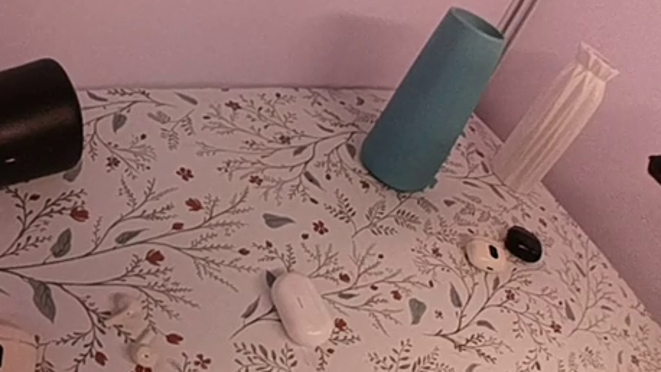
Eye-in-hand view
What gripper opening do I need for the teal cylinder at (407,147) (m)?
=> 0.09 m.
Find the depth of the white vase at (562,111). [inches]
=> 24 in.
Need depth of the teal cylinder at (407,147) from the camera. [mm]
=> 534 mm.
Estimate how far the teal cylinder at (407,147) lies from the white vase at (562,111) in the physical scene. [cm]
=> 27 cm.
